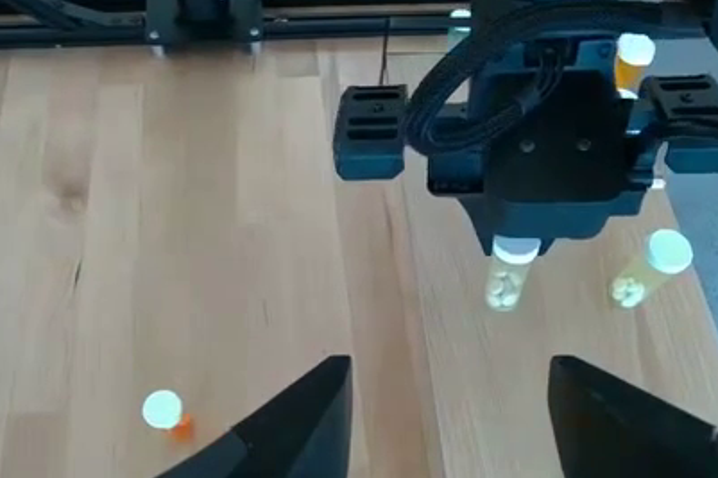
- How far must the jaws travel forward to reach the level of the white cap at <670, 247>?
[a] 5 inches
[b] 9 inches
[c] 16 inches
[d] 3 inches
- [b] 9 inches
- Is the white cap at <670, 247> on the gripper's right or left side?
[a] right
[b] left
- [a] right
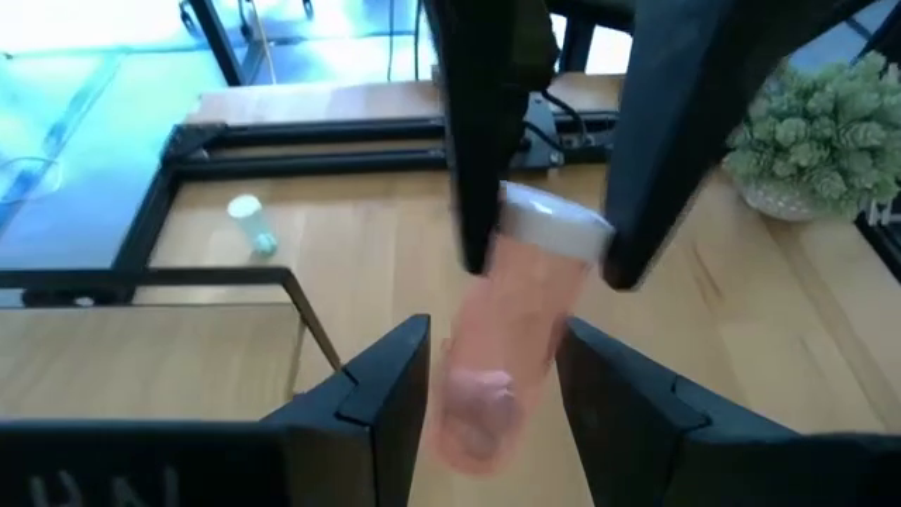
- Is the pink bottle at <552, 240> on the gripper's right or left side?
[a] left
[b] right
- [b] right
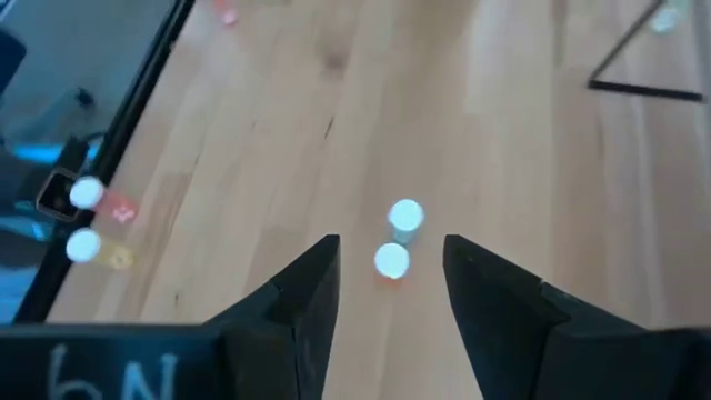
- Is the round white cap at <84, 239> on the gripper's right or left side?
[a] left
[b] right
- [a] left
